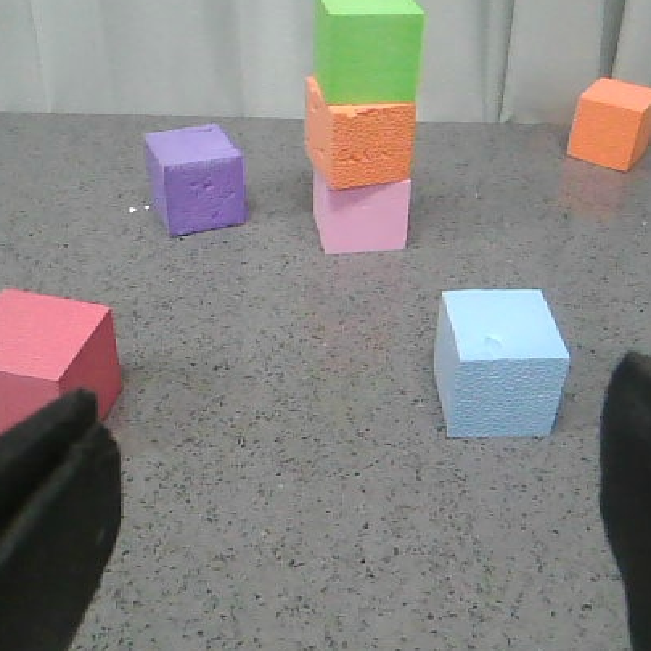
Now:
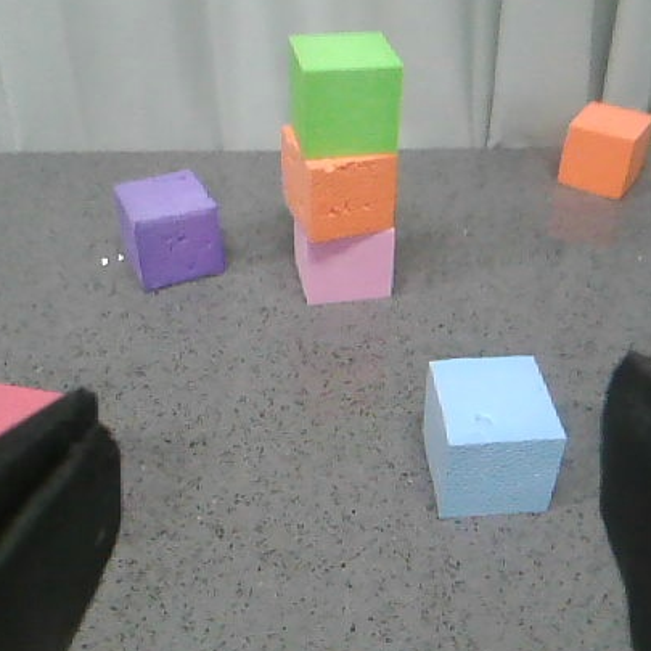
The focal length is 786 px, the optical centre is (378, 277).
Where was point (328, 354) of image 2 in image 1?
[344, 296]
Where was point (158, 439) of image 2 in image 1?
[183, 362]
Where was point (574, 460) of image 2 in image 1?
[576, 394]
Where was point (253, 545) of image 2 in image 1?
[273, 454]
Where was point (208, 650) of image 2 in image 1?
[230, 539]
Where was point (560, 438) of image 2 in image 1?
[564, 358]
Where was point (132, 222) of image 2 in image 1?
[161, 167]
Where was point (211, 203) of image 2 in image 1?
[236, 152]
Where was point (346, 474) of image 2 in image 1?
[360, 398]
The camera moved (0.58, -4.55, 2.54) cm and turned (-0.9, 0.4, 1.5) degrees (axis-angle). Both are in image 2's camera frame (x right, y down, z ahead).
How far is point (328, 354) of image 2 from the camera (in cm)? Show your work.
In image 1: (344, 296)
Lens distortion: small
Without the rotation = (344, 296) rotated by (0.9, -0.4, -1.5) degrees = (339, 285)
Parallax in y = 285 - 354 = -69 px
Pixels from centre = 285 - 277 = 8 px
Depth = (focal length * move down - pixels from centre * move ahead) / parallax = (786 * (-4.55) - 8 * 2.54) / (-69) = (-3576.3 - 20.32) / (-69) = -3596.62 / (-69) = 52.1 cm
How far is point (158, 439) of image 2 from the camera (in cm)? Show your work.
In image 1: (183, 362)
Lens distortion: small
Without the rotation = (183, 362) rotated by (0.9, -0.4, -1.5) degrees = (180, 355)
Parallax in y = 355 - 439 = -84 px
Pixels from centre = 355 - 277 = 78 px
Depth = (focal length * move down - pixels from centre * move ahead) / parallax = (786 * (-4.55) - 78 * 2.54) / (-84) = (-3576.3 - 198.12) / (-84) = -3774.42 / (-84) = 44.9 cm
